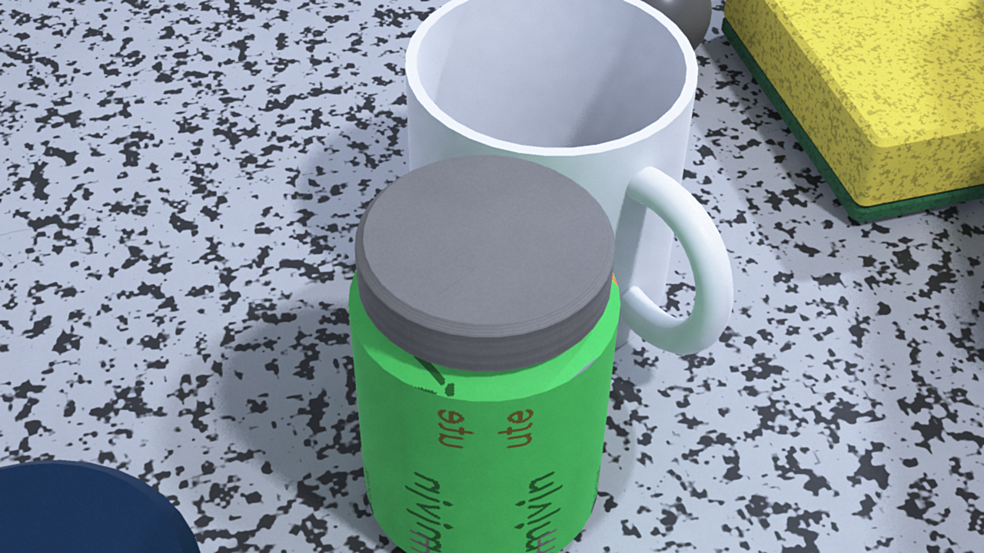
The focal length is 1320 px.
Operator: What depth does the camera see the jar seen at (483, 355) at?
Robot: 27.9cm.
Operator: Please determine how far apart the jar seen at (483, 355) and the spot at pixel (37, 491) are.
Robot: 11.9cm.
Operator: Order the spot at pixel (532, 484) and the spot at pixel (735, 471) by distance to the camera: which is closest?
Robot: The spot at pixel (532, 484).
